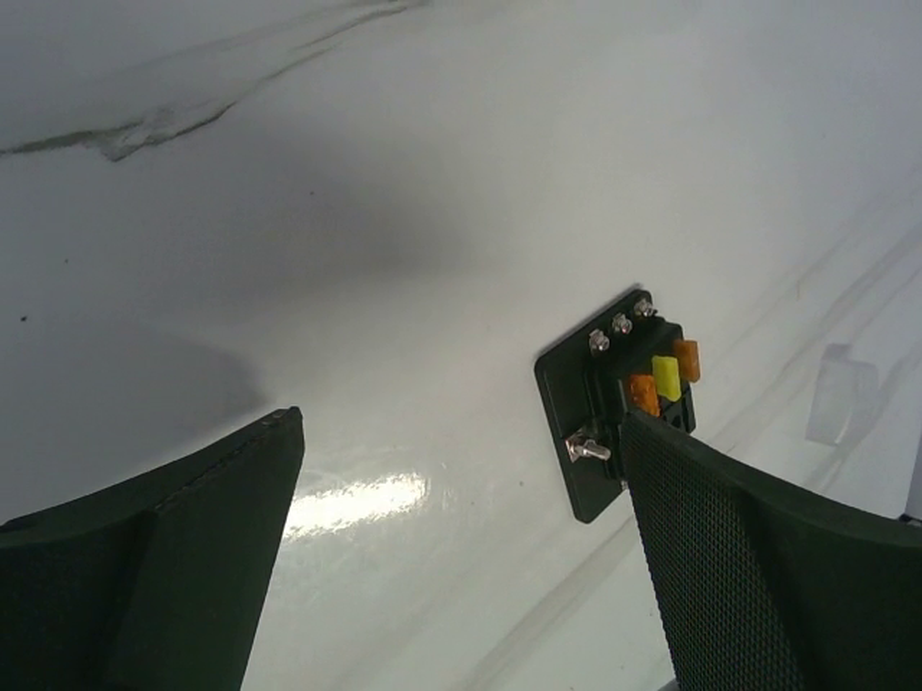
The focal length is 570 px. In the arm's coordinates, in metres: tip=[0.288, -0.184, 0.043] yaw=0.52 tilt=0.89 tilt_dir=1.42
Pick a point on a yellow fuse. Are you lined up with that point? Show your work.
Yellow fuse: pixel (664, 366)
Spot straight below the gripper: (373, 386)
Error right in the picture ≈ 0.115 m
Error up in the picture ≈ -0.006 m (as if seen from straight overhead; perspective puts the point's pixel above the landing spot)
Picture right, in the arm's axes = (cos(yaw), sin(yaw)) = (cos(0.52), sin(0.52)) = (0.868, 0.497)
Picture up, in the arm's axes = (-sin(yaw), cos(yaw)) = (-0.497, 0.868)
Move = error right * picture right + error up * picture up = 0.115 * (0.868, 0.497) + (-0.006) * (-0.497, 0.868) = (0.103, 0.052) m
Target = tip + move = (0.288, -0.184) + (0.103, 0.052) = (0.391, -0.132) m
Distance to move = sqrt(0.103^2 + 0.052^2) = 0.115 m
Lined up (within 0.02 m)? 0.115 >= 0.02, so no
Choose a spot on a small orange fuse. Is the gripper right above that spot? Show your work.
Small orange fuse: pixel (686, 349)
Spot straight below the gripper: (373, 386)
Error right in the picture ≈ 0.129 m
Error up in the picture ≈ -0.001 m
Picture right, in the arm's axes = (cos(yaw), sin(yaw)) = (cos(0.52), sin(0.52)) = (0.868, 0.497)
Picture up, in the arm's axes = (-sin(yaw), cos(yaw)) = (-0.497, 0.868)
Move = error right * picture right + error up * picture up = 0.129 * (0.868, 0.497) + (-0.001) * (-0.497, 0.868) = (0.112, 0.063) m
Target = tip + move = (0.288, -0.184) + (0.112, 0.063) = (0.400, -0.121) m
Distance to move = sqrt(0.112^2 + 0.063^2) = 0.129 m
Lined up (within 0.02 m)? 0.129 >= 0.02, so no
